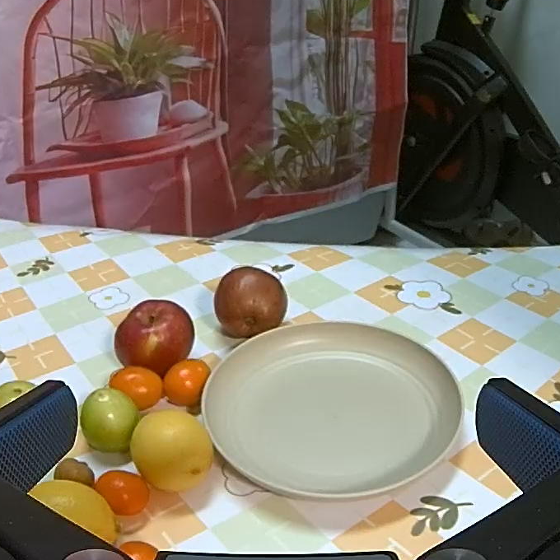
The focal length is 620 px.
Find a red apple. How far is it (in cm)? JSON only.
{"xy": [155, 337], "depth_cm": 47.8}
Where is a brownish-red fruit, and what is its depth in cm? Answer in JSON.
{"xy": [249, 301], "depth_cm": 53.1}
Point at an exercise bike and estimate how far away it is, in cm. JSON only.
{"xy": [543, 125], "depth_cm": 127.6}
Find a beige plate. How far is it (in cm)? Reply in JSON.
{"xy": [333, 410], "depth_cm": 46.5}
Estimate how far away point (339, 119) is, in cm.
140.5
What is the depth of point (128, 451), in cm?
43.1
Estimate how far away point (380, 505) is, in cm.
38.4
